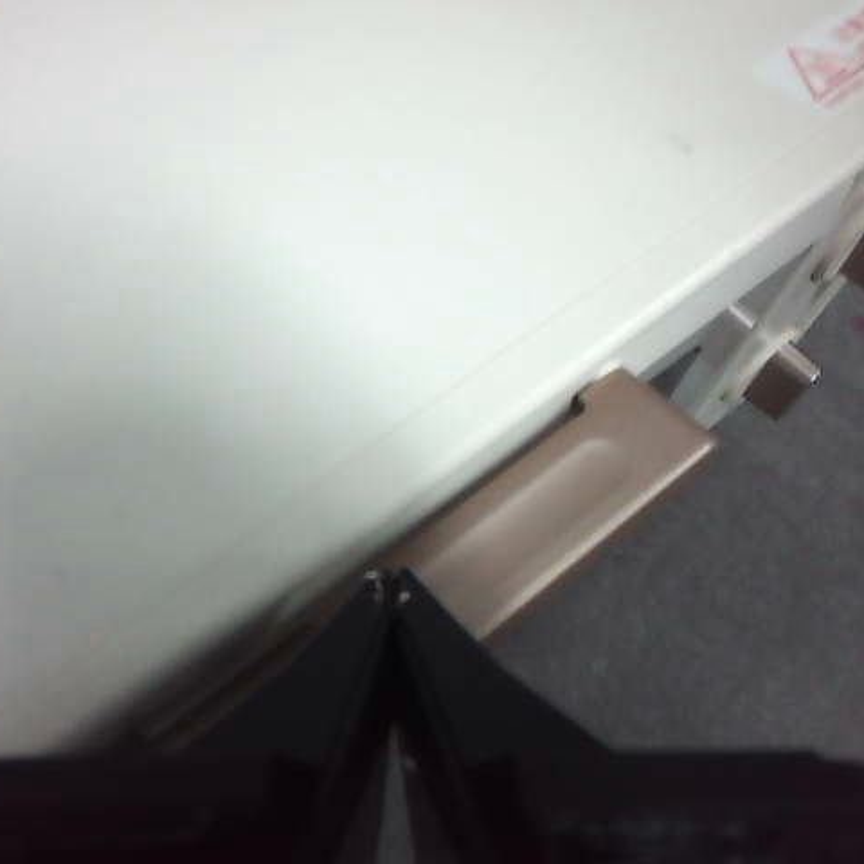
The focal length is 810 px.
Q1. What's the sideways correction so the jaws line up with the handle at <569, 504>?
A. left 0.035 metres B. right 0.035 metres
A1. B

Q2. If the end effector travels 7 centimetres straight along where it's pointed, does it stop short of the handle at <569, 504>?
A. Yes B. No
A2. B

